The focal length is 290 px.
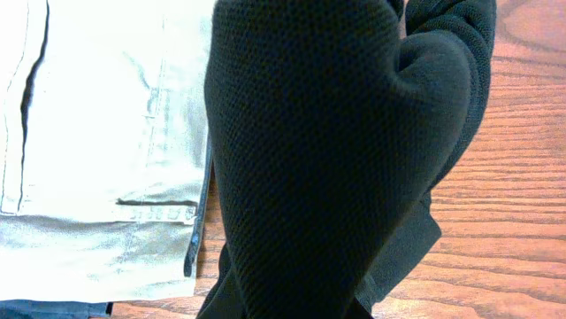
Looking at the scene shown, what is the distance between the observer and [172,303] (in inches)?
8.48

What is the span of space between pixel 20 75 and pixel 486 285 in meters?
0.349

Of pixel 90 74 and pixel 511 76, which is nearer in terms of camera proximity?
pixel 90 74

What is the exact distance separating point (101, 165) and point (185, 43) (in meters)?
0.089

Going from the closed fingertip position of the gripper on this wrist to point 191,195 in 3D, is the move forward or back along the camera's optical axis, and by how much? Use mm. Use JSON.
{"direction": "forward", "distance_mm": 78}

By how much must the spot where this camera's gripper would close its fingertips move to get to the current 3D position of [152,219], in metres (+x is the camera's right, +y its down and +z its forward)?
(-0.076, 0.001, 0.072)

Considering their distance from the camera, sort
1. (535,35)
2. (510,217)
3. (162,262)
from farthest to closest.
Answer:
(535,35)
(510,217)
(162,262)

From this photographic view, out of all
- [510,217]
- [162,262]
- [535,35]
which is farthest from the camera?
[535,35]

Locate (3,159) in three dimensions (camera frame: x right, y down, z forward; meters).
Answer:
(-0.164, -0.001, 0.166)

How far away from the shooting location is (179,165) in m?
0.175

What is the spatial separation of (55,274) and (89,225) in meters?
0.035

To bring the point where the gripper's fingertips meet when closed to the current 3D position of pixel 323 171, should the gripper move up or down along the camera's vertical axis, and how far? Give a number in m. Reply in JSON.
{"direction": "up", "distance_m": 0.031}

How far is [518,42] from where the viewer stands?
0.251 meters

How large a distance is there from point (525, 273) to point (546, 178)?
7.8 centimetres

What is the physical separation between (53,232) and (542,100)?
1.224 ft

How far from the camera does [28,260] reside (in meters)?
0.161

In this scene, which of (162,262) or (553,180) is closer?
(162,262)

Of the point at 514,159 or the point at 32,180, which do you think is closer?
the point at 32,180

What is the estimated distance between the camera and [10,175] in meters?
0.165

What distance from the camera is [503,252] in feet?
0.732

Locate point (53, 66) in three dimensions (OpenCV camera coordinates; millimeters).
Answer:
(-139, -57, 171)

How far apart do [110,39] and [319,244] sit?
186mm

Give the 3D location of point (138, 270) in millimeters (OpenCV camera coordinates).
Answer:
(-83, 63, 162)

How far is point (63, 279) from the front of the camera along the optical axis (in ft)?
0.545

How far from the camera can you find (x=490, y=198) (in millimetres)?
230

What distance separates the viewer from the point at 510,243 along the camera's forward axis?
0.224 m

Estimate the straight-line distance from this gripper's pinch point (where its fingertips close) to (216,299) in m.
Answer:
0.036
